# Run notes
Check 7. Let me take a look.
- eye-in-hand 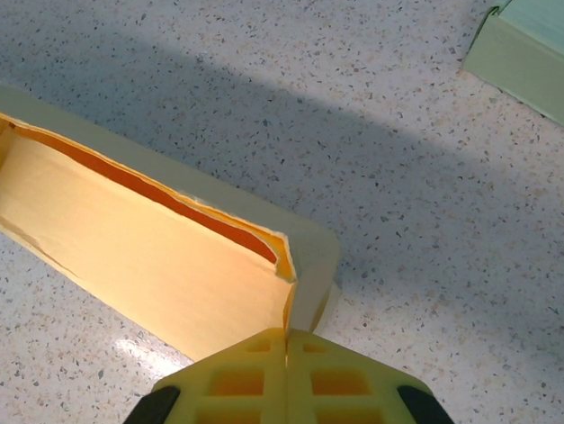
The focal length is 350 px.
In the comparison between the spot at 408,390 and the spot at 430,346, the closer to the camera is the spot at 408,390.
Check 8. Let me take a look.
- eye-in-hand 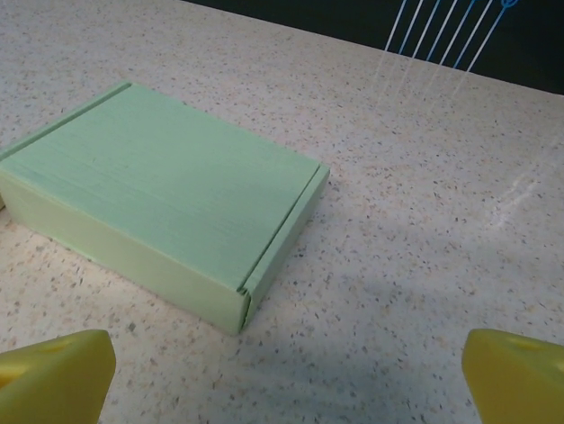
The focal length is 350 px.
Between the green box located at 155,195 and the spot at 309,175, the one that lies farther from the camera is the spot at 309,175.
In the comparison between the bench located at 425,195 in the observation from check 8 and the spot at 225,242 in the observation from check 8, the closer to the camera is the spot at 225,242 in the observation from check 8.
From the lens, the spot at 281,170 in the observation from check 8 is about 204 mm away.
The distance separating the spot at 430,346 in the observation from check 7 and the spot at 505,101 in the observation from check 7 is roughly 147 mm.
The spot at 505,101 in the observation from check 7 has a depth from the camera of 205 mm.
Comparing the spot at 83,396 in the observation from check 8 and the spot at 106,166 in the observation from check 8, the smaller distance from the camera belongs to the spot at 83,396 in the observation from check 8.
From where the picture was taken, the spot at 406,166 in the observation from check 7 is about 209 mm away.
